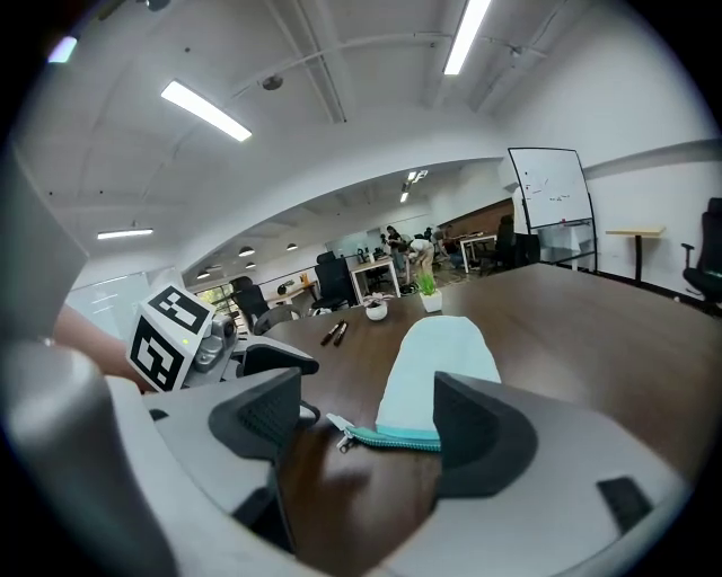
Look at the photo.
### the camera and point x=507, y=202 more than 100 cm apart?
Yes

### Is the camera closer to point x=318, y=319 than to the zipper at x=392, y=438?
No

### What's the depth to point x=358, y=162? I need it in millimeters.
2421 mm

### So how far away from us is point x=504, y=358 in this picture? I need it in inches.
8.0 in

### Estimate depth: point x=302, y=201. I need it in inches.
104.6 in

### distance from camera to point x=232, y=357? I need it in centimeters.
15.4 cm

